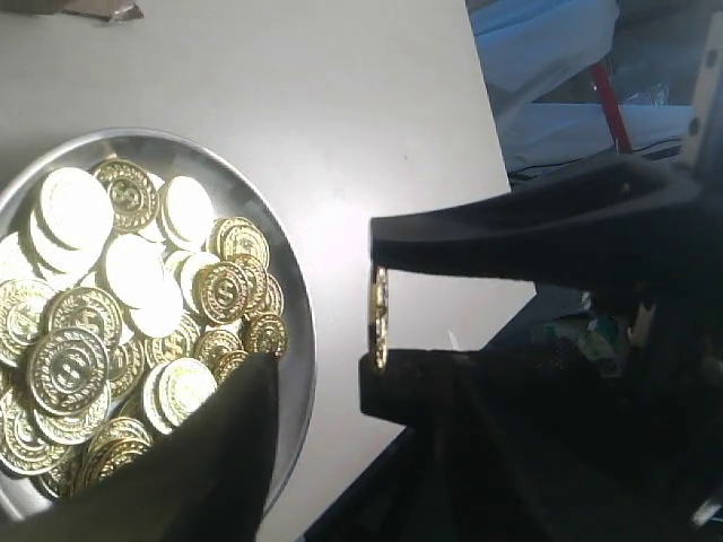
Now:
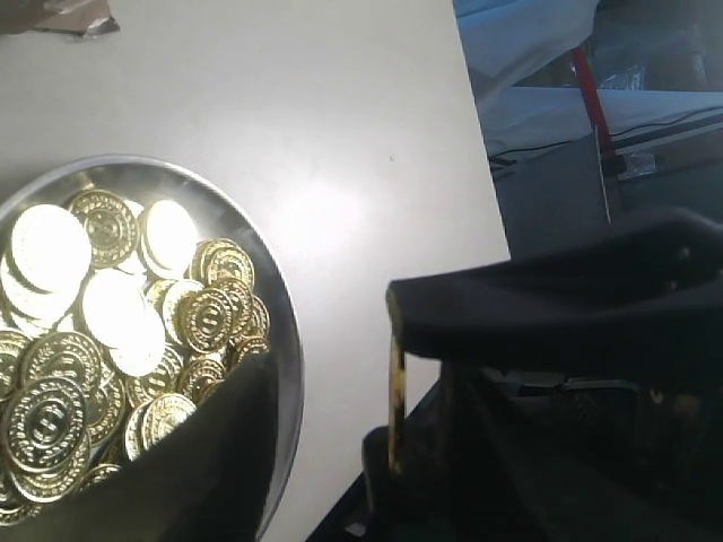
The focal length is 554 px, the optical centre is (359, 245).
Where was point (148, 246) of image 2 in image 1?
[167, 217]
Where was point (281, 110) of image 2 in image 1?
[297, 103]
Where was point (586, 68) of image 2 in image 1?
[607, 85]
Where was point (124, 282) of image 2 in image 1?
[145, 248]
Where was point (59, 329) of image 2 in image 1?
[83, 284]
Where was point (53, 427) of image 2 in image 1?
[75, 374]
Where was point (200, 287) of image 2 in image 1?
[216, 260]
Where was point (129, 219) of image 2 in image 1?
[150, 189]
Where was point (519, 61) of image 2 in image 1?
[538, 78]
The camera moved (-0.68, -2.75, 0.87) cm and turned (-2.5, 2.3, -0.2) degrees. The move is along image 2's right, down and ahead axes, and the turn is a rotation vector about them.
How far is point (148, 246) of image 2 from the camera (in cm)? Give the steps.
Match in image 1: (167, 217)
Lens distortion: small
With the camera's turn undone = (167, 217) rotated by (2.5, -2.3, 0.2) degrees = (141, 191)
Disparity in y = 191 - 246 = -55 px
Pixels from centre = 191 - 245 = -54 px
Depth = (focal length * move down - pixels from centre * move ahead) / disparity = (554 * (-2.75) - (-54) * 0.87) / (-55) = (-1523.5 - (-46.98)) / (-55) = -1476.52 / (-55) = 26.8 cm
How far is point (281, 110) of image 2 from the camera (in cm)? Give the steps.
Match in image 1: (297, 103)
Lens distortion: small
With the camera's turn undone = (297, 103) rotated by (2.5, -2.3, 0.2) degrees = (274, 76)
Disparity in y = 76 - 110 = -34 px
Pixels from centre = 76 - 245 = -169 px
Depth = (focal length * move down - pixels from centre * move ahead) / disparity = (554 * (-2.75) - (-169) * 0.87) / (-34) = (-1523.5 - (-147.03)) / (-34) = -1376.47 / (-34) = 40.5 cm
